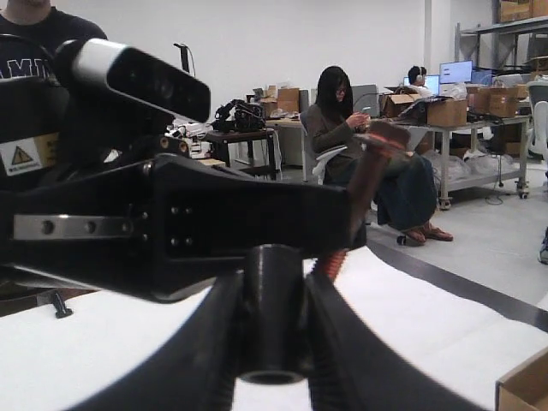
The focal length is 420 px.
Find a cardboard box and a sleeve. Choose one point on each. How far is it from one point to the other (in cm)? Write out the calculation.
Cardboard box: at (288, 96), depth ≈ 515.4 cm
Sleeve: at (326, 139), depth ≈ 303.0 cm
Difference across the image ≈ 79.3 cm
Depth difference = 515.4 - 303.0 = 212.4 cm
Total distance = √(difference across the image² + depth difference²) = √(79.3² + 212.4²) = 226.7 cm
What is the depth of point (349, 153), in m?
2.949
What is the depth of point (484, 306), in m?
0.570
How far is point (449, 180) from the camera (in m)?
3.621
